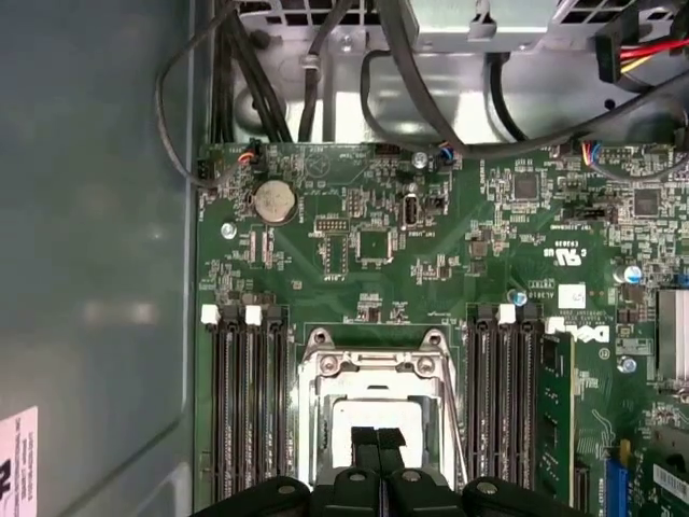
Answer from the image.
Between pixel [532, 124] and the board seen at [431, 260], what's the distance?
91 mm
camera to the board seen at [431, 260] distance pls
209 mm
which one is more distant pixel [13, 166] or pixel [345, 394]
Pixel [345, 394]
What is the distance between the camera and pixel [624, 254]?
205 mm
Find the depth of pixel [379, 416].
200 mm
